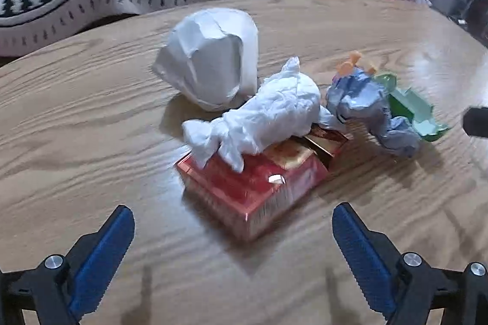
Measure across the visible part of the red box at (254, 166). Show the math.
Real size ≈ 5.6 cm
Endpoints: (208, 208), (284, 141)
Size in pixels = √((284 − 208)² + (208 − 141)²) = 101 px
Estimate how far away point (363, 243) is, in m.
0.08
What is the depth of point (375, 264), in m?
0.07
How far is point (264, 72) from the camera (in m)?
0.23
